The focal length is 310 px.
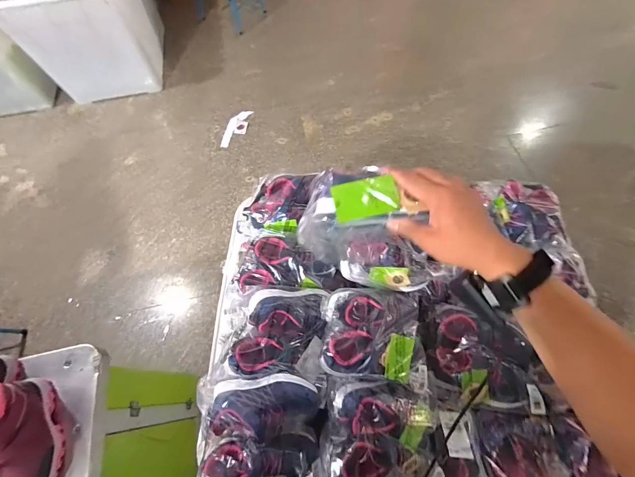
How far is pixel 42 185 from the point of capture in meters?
1.762

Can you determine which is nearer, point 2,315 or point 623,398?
point 623,398

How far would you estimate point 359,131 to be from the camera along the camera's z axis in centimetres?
193.4

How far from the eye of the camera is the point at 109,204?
1.675 metres

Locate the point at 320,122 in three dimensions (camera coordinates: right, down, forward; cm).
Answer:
(2.1, -74.1, 195.5)

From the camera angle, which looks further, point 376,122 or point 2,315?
point 376,122

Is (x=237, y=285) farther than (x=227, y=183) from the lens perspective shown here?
No

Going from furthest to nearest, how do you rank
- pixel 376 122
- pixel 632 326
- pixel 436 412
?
1. pixel 376 122
2. pixel 632 326
3. pixel 436 412

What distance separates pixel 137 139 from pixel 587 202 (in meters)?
2.571

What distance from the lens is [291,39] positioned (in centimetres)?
220.9

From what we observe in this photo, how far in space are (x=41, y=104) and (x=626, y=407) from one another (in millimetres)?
2998

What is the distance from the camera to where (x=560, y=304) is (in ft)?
0.946

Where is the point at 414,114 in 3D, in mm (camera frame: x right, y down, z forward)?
(611, -785, 1934)

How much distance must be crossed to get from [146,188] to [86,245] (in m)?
0.422

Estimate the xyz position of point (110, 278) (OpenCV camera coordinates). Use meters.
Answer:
(-1.028, 0.198, 1.512)

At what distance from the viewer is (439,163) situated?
1.639m

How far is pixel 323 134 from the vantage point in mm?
1914

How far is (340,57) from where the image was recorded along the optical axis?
2.257m

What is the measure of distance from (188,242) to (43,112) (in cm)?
151.3

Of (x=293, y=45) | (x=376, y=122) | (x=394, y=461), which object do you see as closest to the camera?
(x=394, y=461)

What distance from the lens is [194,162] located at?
1849 mm

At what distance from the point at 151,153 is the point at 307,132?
96.7 centimetres

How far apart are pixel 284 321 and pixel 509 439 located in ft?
1.571
